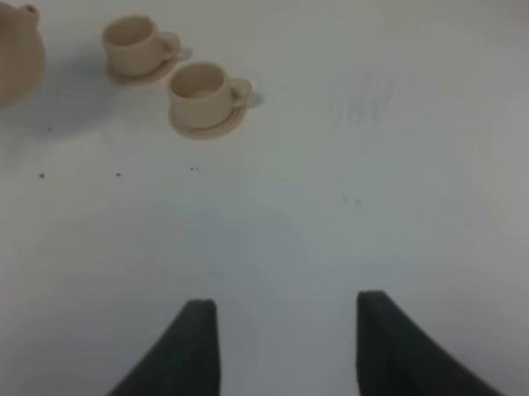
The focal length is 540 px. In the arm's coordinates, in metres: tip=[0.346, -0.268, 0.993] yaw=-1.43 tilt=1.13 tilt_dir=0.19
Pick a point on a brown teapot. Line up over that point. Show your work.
Brown teapot: at (9, 42)
Going straight down, the gripper lands: below the image
Error right in the image ~ -0.204 m
Error up in the image ~ 0.310 m
Image right, in the arm's axes = (cos(yaw), sin(yaw)) = (cos(-1.43), sin(-1.43)) = (0.140, -0.990)
Image up, in the arm's axes = (-sin(yaw), cos(yaw)) = (0.990, 0.140)
Move = error right * image right + error up * image up = -0.204 * (0.140, -0.990) + 0.310 * (0.990, 0.140) = (0.278, 0.245) m
New position = tip + move = (0.346, -0.268) + (0.278, 0.245) = (0.624, -0.023) m
Distance to move = sqrt(0.278**2 + 0.245**2) = 0.371 m
Lined up before moving (within 0.02 m)? 0.371 >= 0.02, so no
